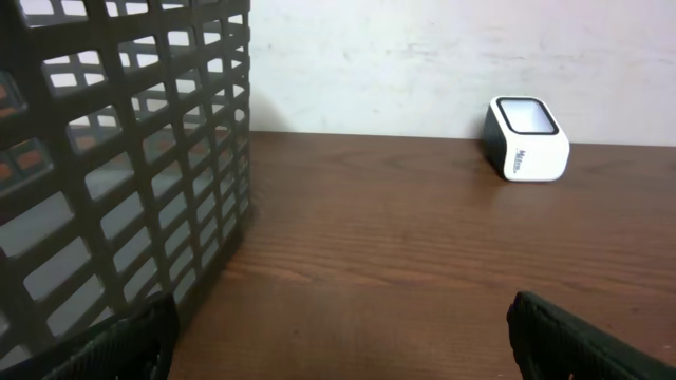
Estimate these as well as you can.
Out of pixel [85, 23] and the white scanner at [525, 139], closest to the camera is pixel [85, 23].
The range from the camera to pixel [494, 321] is two hundred ninety millimetres.
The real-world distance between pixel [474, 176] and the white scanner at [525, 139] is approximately eighty-two millimetres.
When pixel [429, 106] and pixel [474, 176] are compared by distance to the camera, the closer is pixel [474, 176].
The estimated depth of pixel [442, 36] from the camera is five hundred twenty-five millimetres.
